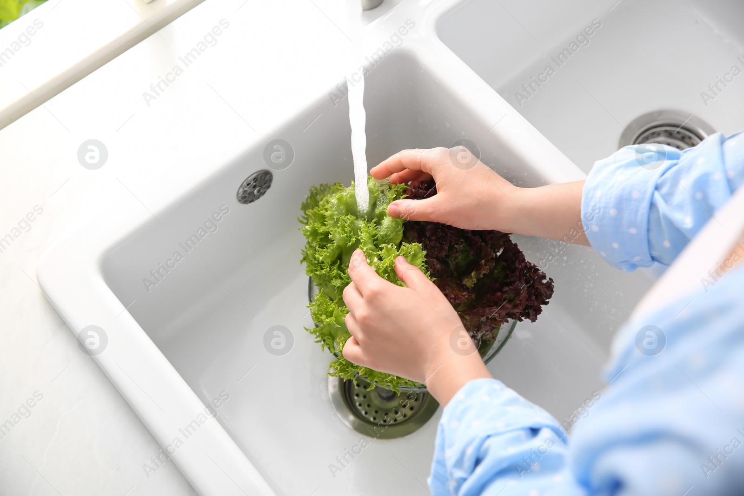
how big is the drain strainer at (379, 408) lengthwise Estimated 11.5 cm.
how far away is the shirt cuff at (624, 203) from the green lettuce at (335, 254) My estimate is 28.4 cm.
Guess how far the drain strainer at (379, 408) is from the lens. Estimated at 86.9 cm.
Quick one: the shirt cuff at (624, 203) or the green lettuce at (335, 254), which is bigger? my pick is the green lettuce
Camera-wise, the green lettuce at (335, 254) or the shirt cuff at (624, 203), which is closer? The shirt cuff.
